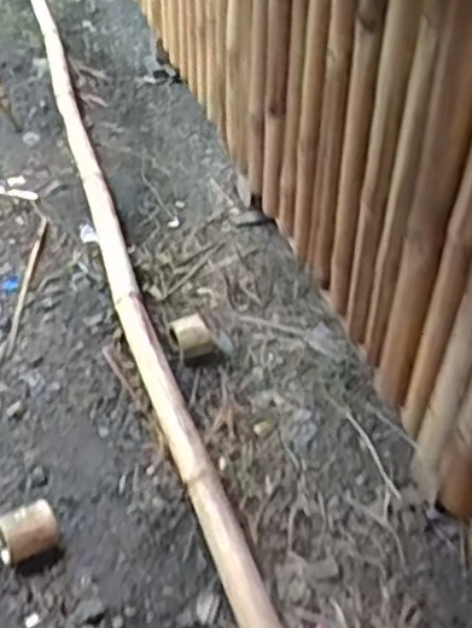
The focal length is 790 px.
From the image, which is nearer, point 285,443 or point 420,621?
point 420,621

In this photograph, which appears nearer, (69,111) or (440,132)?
(440,132)

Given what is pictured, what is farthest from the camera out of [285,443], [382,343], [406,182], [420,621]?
[285,443]

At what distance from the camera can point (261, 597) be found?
144.7 centimetres

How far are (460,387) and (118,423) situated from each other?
1127 mm

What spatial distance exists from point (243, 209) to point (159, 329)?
0.74 metres

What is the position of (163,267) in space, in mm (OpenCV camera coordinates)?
(-212, -137, 2340)

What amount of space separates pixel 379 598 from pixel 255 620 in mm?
272

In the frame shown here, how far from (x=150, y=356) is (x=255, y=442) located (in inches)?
12.56

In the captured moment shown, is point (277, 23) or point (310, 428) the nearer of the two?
point (277, 23)

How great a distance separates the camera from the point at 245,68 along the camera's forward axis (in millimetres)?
1194

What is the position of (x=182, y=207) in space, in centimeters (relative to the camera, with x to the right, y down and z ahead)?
(-17.3, -35.0, 260.0)

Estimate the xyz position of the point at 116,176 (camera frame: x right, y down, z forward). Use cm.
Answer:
(-39.2, -45.1, 261.5)

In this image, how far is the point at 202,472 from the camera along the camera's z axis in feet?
5.37

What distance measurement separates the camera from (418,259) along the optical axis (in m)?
0.81

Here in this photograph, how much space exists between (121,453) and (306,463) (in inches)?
16.38

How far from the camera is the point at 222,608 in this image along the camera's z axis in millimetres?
1485

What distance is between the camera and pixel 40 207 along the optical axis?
94.55 inches

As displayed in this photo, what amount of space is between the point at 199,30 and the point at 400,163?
0.73 meters

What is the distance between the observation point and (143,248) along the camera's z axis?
7.808 feet

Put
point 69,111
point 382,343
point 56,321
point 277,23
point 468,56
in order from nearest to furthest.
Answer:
point 468,56, point 382,343, point 277,23, point 56,321, point 69,111

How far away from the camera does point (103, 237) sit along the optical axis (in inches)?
89.19

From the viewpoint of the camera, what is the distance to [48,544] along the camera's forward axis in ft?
5.03
